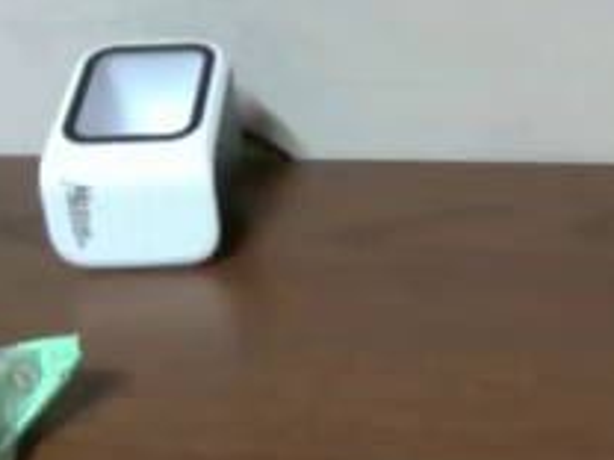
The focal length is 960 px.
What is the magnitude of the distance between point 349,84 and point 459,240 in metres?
0.142

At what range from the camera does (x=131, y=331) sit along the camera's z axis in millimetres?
475

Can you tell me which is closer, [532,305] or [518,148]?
[532,305]

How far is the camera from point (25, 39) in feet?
2.143

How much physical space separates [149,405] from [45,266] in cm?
15.6

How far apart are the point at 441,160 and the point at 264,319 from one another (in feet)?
0.656

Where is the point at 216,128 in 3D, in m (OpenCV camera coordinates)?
(-0.043, -0.051, 0.512)

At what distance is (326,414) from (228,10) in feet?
0.982

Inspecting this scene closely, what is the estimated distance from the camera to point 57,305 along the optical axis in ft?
1.655

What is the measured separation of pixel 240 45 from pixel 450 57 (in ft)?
0.423

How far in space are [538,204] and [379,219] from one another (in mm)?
92

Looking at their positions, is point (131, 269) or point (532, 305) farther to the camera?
point (131, 269)

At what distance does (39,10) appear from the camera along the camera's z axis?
641mm

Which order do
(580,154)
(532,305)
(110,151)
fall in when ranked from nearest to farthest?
(532,305) → (110,151) → (580,154)

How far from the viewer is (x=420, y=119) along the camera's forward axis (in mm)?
604

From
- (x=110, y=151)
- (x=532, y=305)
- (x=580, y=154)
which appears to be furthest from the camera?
(x=580, y=154)

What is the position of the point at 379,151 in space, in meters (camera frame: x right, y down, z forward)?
(0.048, -0.050, 0.622)

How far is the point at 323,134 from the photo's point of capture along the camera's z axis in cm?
62.8

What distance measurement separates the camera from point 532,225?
1.717 ft

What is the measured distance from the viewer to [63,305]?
1.653 feet

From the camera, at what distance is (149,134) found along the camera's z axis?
0.513m

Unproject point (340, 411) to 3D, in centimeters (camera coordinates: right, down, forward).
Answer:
(1.5, 7.5, 39.4)
